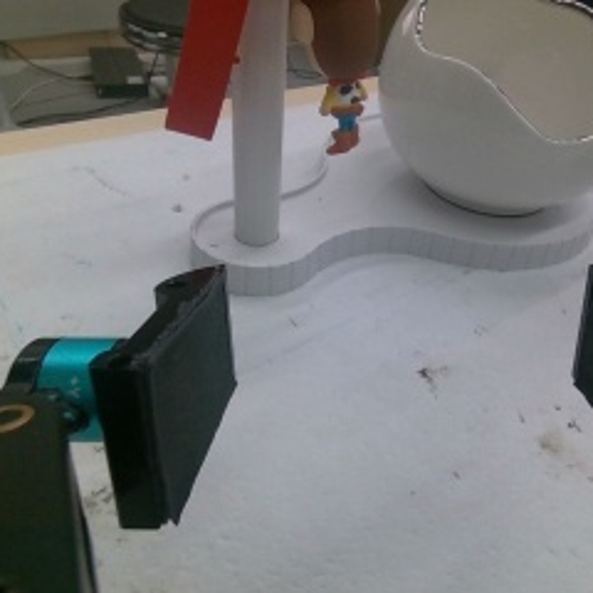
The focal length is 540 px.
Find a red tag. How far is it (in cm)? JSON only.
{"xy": [208, 67], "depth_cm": 16.9}
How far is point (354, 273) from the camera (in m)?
0.254
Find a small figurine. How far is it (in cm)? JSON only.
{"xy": [342, 112], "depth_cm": 18.5}
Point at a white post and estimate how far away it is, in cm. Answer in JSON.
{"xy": [258, 137], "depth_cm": 20.9}
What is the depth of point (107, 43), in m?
2.144
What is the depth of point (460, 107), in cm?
23.2
